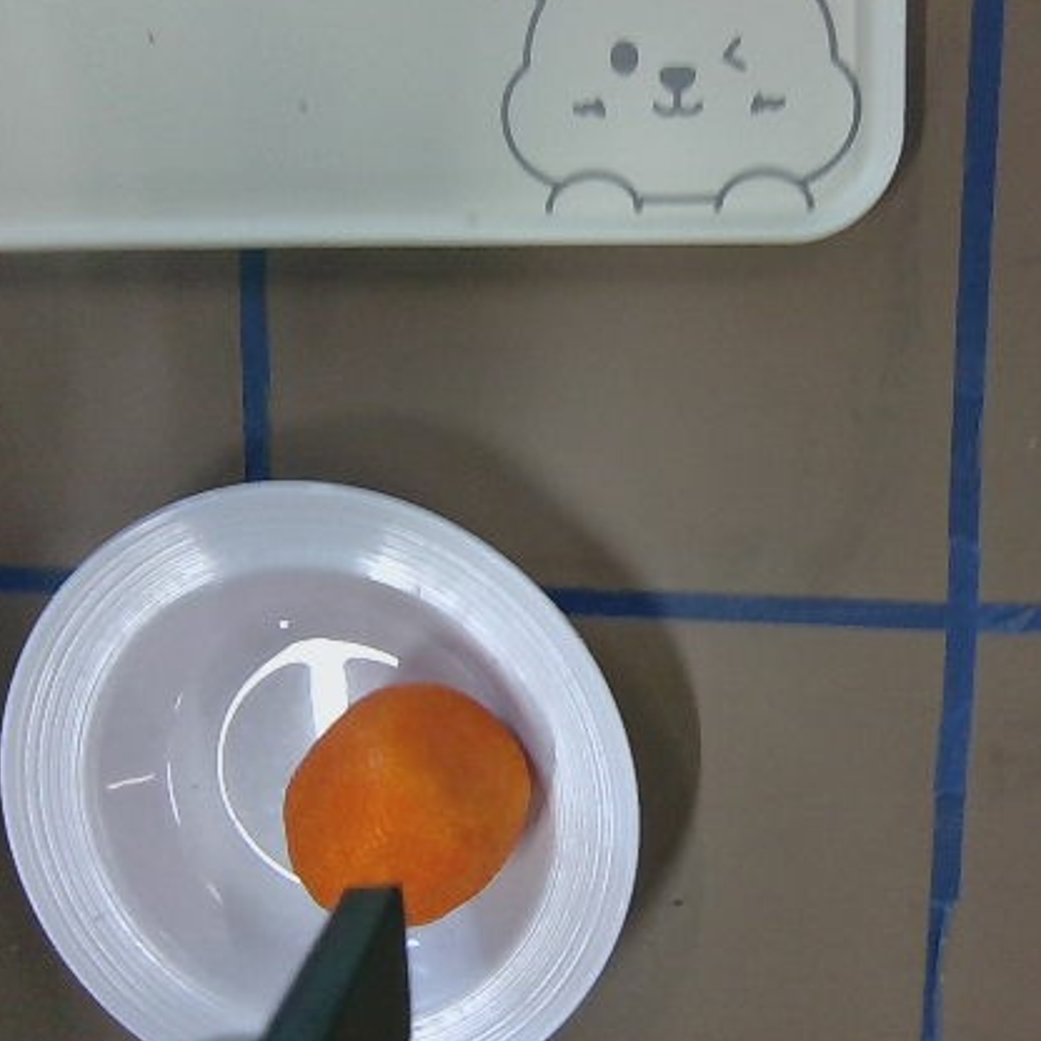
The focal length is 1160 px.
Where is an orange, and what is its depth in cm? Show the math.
Location: (409, 794)
Edges: (315, 898), (496, 718)
Size in pixels = sqrt((496 - 315)**2 + (898 - 718)**2) = 255 px
Real size ~ 7.8 cm
Distance = focal length * real size / size in pixels = 1160 * 7.8 / 255 = 35.5 cm
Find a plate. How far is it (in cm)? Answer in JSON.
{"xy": [188, 664], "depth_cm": 40.8}
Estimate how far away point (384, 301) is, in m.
0.400
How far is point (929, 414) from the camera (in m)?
0.386
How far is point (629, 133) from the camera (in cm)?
38.2
